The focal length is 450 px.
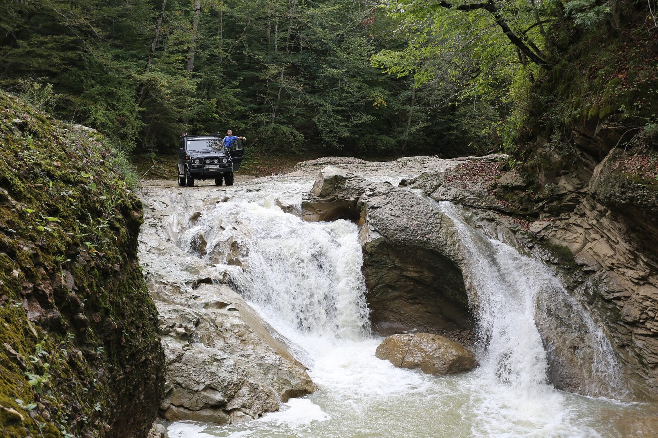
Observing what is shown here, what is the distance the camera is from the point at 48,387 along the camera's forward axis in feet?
8.55

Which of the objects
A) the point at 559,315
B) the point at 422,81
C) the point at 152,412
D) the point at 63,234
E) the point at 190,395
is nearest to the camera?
the point at 63,234

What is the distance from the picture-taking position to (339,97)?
27250 mm

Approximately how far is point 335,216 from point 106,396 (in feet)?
35.0

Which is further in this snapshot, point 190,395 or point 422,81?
point 422,81

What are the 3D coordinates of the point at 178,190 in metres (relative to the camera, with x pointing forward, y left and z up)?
(15.01, 5.01, 0.96)

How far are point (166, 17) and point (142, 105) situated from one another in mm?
4399

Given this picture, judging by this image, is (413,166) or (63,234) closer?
(63,234)

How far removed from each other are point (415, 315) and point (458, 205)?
133 inches

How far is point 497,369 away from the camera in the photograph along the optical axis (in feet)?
31.1

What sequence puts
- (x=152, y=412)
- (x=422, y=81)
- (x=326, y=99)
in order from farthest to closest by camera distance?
(x=326, y=99)
(x=422, y=81)
(x=152, y=412)

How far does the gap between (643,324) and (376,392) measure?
18.2 feet

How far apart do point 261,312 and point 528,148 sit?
838 cm

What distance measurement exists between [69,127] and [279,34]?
23269 mm

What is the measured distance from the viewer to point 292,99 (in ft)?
90.0

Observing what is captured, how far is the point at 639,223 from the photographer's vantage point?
8812 millimetres

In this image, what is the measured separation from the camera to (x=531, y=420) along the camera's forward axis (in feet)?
24.6

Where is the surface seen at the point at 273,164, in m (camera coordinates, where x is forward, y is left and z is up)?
(25.58, 3.16, 3.09)

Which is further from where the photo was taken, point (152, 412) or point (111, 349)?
point (152, 412)

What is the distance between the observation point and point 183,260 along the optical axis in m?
10.1

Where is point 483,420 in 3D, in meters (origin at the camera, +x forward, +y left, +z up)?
(7.39, -2.53, -3.31)

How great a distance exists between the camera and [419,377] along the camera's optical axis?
9.03 m

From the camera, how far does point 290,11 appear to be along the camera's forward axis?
26719 millimetres
